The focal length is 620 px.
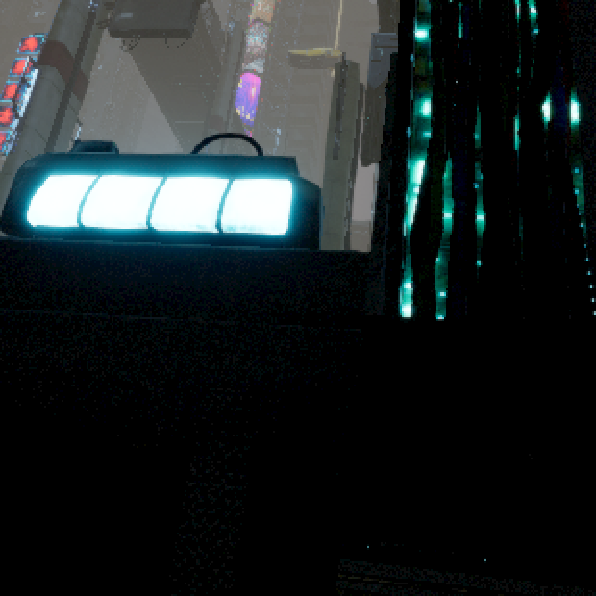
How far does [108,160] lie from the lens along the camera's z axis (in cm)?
262

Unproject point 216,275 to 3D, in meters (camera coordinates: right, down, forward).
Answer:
(-0.31, -0.09, 2.33)

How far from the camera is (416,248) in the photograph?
165cm

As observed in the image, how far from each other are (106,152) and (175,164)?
325 mm

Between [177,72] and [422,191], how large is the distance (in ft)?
142

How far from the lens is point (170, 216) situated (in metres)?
2.40

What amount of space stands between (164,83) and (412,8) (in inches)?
1760

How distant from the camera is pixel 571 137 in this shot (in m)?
1.84

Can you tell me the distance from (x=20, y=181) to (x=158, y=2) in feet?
78.7

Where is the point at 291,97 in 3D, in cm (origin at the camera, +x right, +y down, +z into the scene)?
(-74, -2298, 6973)

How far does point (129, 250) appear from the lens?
7.98 ft

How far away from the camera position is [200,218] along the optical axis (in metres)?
2.37

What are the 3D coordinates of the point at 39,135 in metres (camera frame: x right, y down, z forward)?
(-8.63, -5.46, 20.71)

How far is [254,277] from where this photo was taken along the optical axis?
7.56ft

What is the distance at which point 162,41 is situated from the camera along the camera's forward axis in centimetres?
3904

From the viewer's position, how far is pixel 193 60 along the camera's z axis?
132 ft
